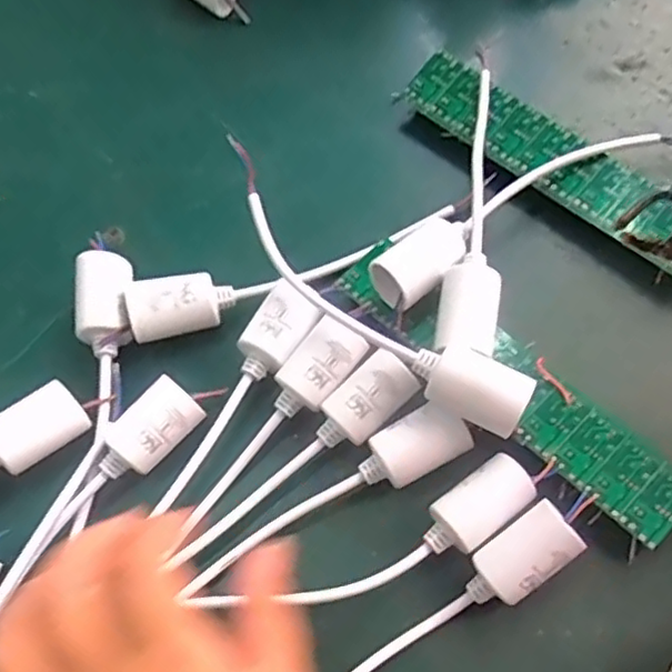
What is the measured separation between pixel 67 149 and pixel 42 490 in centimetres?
21.9

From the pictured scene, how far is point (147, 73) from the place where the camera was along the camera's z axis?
0.466 m

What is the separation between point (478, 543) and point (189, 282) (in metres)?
0.197

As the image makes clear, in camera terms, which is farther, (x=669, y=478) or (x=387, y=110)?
(x=387, y=110)

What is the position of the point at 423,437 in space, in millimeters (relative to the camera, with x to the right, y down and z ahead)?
(42, 48, 310)

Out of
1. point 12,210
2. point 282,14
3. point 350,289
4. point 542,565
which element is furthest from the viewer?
point 282,14

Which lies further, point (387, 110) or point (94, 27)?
point (94, 27)

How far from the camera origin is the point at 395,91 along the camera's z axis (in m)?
0.436

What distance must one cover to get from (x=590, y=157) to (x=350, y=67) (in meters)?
0.167

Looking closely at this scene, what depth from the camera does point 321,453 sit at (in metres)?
0.328

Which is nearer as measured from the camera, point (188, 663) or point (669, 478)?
point (188, 663)

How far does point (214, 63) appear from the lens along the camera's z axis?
0.467 m

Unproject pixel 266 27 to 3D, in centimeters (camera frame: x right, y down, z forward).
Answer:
(-4.3, -19.6, 47.7)

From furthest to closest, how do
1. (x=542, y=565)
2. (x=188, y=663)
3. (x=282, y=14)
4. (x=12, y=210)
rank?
(x=282, y=14), (x=12, y=210), (x=542, y=565), (x=188, y=663)

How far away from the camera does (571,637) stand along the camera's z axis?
11.18 inches

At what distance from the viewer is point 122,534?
0.234 m

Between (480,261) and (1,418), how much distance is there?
24.6cm

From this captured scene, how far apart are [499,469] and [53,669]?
0.195m

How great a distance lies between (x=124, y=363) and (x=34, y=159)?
15.8cm

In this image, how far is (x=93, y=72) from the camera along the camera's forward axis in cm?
47.4

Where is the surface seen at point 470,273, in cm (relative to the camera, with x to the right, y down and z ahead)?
(6.6, -2.9, 33.1)

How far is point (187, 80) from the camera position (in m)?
0.461

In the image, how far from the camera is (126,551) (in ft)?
0.739
